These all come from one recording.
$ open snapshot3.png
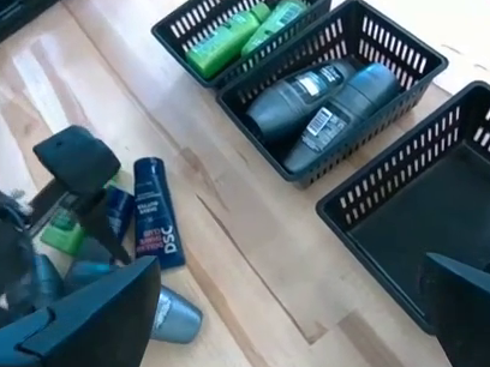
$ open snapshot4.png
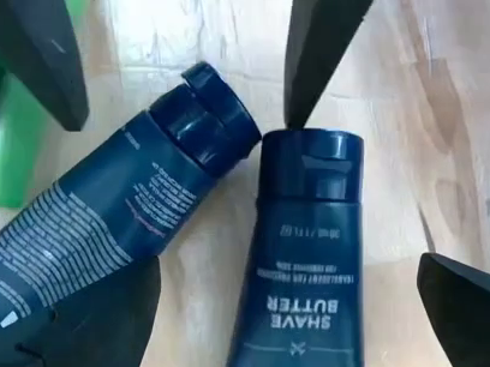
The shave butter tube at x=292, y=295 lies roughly 1.0 cm from the fingertips.
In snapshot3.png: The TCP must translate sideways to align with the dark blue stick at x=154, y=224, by 10.4 cm left.
